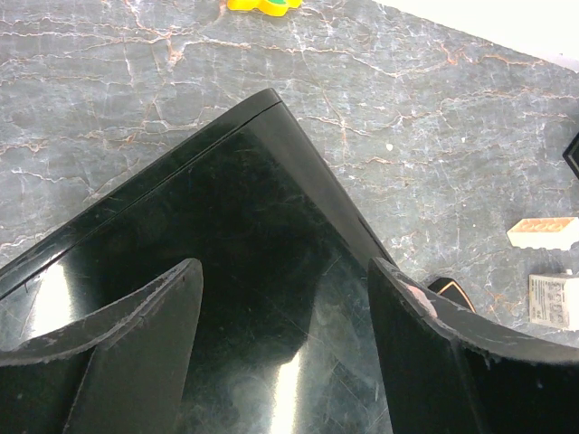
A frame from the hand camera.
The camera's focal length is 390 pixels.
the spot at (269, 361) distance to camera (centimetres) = 16
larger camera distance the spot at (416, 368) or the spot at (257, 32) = spot at (257, 32)
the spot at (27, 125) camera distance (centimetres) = 29
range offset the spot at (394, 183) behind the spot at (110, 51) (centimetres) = 9
